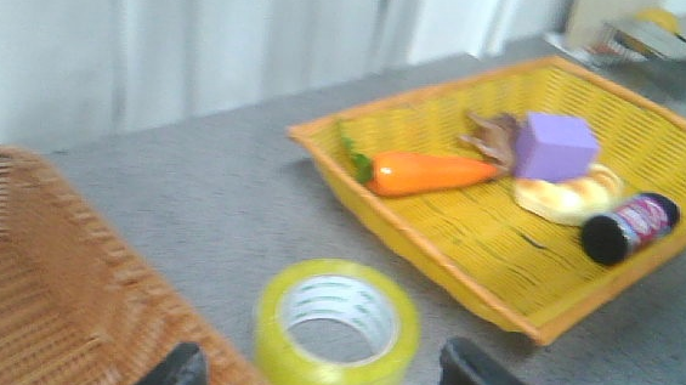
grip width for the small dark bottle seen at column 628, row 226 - 41 mm
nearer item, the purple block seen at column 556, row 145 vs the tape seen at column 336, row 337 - The tape
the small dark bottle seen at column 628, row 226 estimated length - 93 mm
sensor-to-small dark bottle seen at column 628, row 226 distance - 522 mm
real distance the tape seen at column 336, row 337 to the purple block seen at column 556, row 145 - 297 mm
